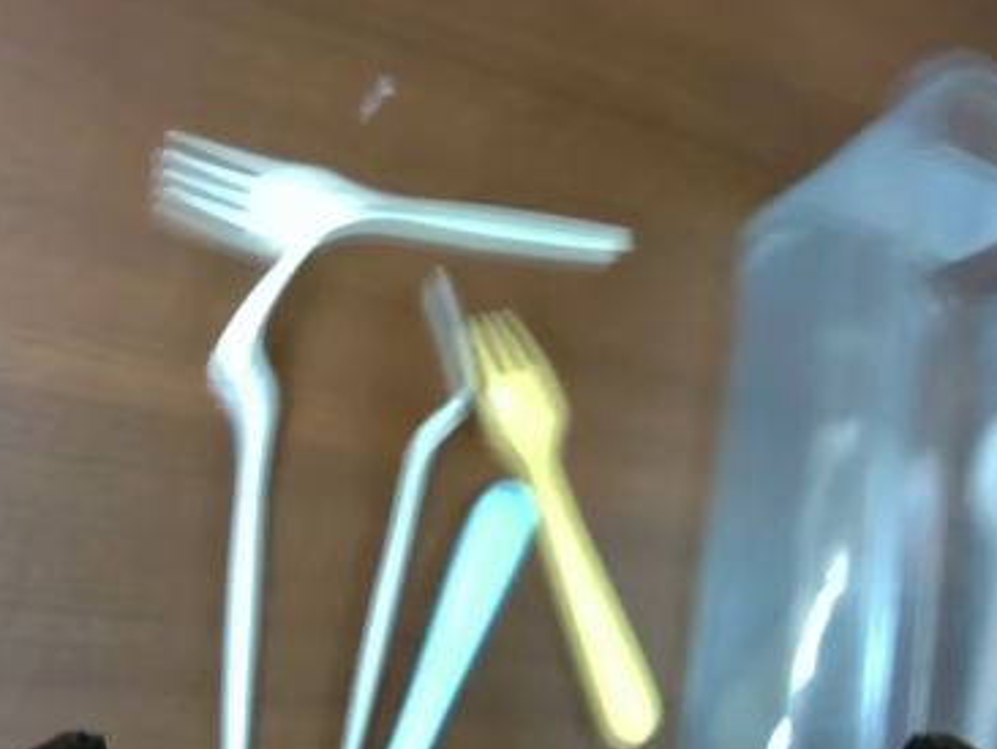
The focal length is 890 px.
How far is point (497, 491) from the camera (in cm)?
30.5
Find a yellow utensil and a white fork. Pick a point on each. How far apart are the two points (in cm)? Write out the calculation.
Yellow utensil: pixel (521, 404), depth ≈ 30.9 cm
White fork: pixel (268, 205), depth ≈ 28.9 cm
Offset across the image ≈ 10.5 cm
Depth offset = 30.9 - 28.9 = 2.0 cm
Total distance = √(offset across the image² + depth offset²) = √(10.5² + 2.0²) = 10.7 cm
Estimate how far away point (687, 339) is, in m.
0.344
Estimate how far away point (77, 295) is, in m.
0.265
